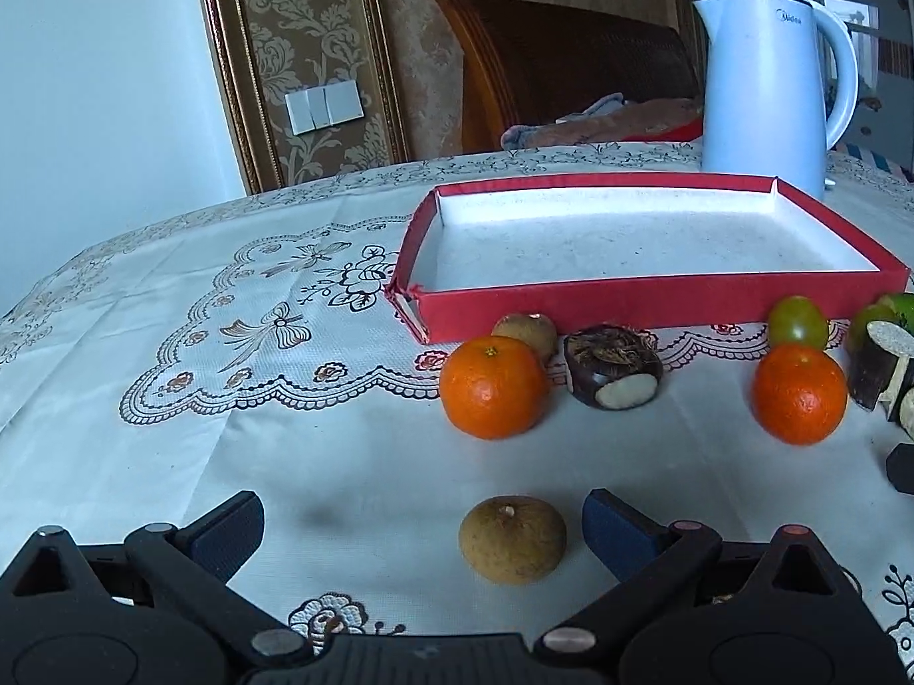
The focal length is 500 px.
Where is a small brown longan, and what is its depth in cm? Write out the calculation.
Pixel: (513, 547)
Edges: (458, 540), (567, 540)
Span in pixels = 567 - 458 = 109 px
Real span ≈ 3.1 cm
Depth = focal length · real span / span in pixels = 500 · 3.1 / 109 = 14.2 cm
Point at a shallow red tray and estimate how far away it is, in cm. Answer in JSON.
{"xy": [636, 310], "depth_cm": 23.2}
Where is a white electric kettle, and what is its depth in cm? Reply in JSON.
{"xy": [769, 81], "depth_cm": 33.3}
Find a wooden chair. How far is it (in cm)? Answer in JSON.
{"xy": [563, 68], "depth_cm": 129.2}
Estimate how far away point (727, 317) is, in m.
0.230
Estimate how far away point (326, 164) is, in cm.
97.8
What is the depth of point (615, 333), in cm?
20.5
